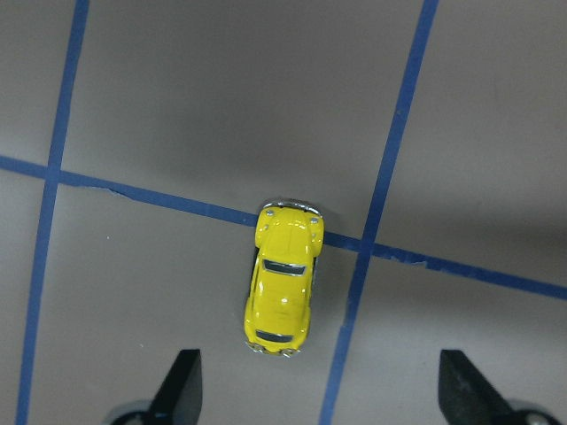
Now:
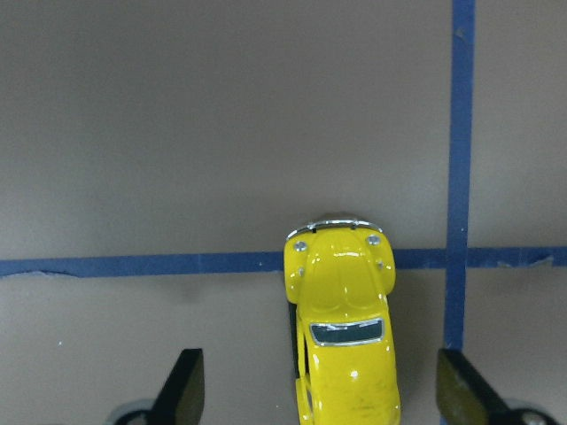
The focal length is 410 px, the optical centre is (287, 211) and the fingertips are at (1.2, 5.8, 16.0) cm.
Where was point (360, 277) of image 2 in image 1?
[300, 240]
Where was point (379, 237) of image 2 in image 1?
[318, 219]
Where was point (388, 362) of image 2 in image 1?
[303, 291]
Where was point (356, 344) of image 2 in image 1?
[286, 274]
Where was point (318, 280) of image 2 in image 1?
[275, 235]
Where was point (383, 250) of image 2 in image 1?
[318, 227]
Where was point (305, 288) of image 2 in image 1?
[266, 238]
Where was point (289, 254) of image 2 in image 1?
[262, 216]
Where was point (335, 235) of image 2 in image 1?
[292, 211]
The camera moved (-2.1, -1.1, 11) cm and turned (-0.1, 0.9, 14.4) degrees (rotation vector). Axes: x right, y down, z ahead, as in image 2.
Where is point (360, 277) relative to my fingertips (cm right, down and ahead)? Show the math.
In image 1: (300, 240)
Lens distortion: small
With the camera's turn undone = (300, 240) rotated by (0.1, -0.9, -14.4) degrees = (300, 236)
Disparity in x = 300 − 360 = -60 px
Pixels from centre = 300 − 287 = 13 px
Depth = (focal length × move right − pixels from centre × move ahead) / disparity = (410 × (-2.1) − 13 × 11) / (-60) = (-861 − 143) / (-60) = -1004 / (-60) = 16.7 cm
Right of the camera = (x − centre x) × depth / focal length = (360 − 287) × 16.7 / 410 = 3.0 cm
Down from the camera = (y − centre y) × depth / focal length = (277 − 211) × 16.7 / 410 = 2.7 cm
Offset = (right, down, depth) − fingertips = (3.0, 2.7, 16.7) − (1.2, 5.8, 16.0) = (1.8, -3.1, 0.7) cm
Is that point where the fingertips would close? no
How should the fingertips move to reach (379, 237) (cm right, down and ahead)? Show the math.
In image 1: (318, 219)
Lens distortion: small
With the camera's turn undone = (318, 219) rotated by (0.1, -0.9, -14.4) degrees = (313, 211)
Disparity in x = 313 − 379 = -66 px
Pixels from centre = 313 − 287 = 26 px
Depth = (focal length × move right − pixels from centre × move ahead) / disparity = (410 × (-2.1) − 26 × 11) / (-66) = (-861 − 286) / (-66) = -1147 / (-66) = 17.4 cm
Right of the camera = (x − centre x) × depth / focal length = (379 − 287) × 17.4 / 410 = 3.9 cm
Down from the camera = (y − centre y) × depth / focal length = (237 − 211) × 17.4 / 410 = 1.1 cm
Offset = (right, down, depth) − fingertips = (3.9, 1.1, 17.4) − (1.2, 5.8, 16.0) = (2.7, -4.7, 1.4) cm
Is that point where the fingertips would close? no
